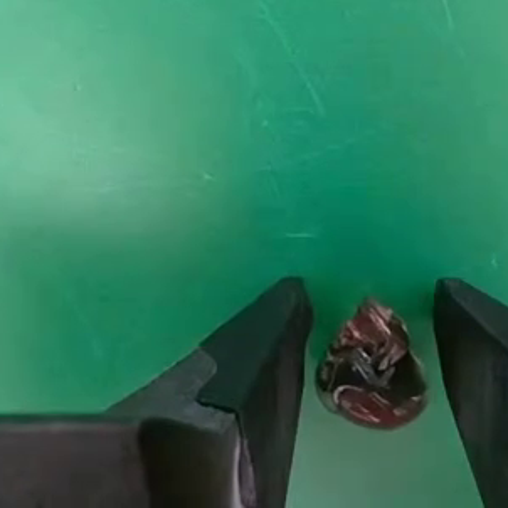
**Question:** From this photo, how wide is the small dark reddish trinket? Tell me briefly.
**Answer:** Side to side, the width of the small dark reddish trinket is about 19 mm.

